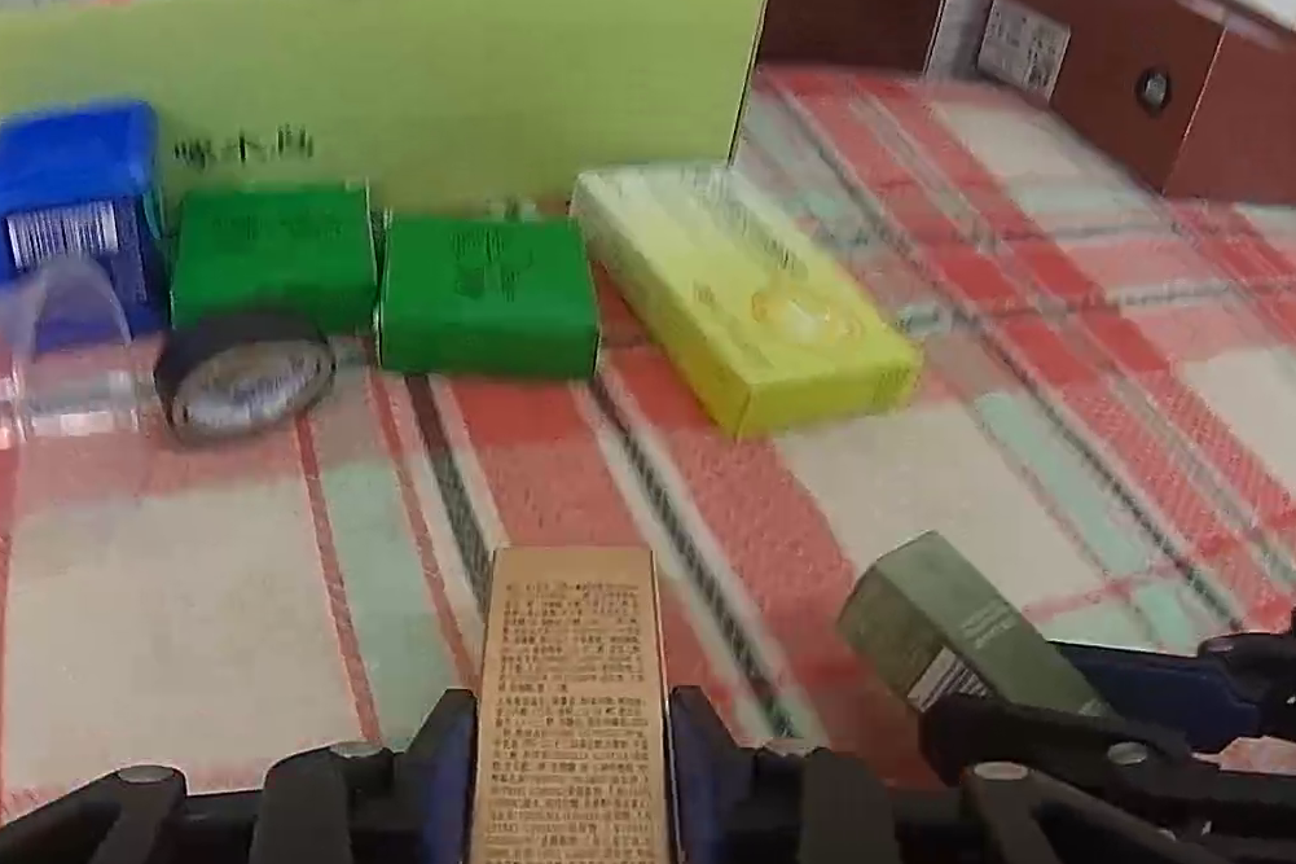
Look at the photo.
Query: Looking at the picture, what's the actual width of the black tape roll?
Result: 3.2 centimeters
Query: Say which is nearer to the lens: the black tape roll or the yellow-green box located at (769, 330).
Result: the black tape roll
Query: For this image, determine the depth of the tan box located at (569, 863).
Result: 12.0 centimeters
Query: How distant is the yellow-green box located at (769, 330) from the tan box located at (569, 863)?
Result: 18.9 centimeters
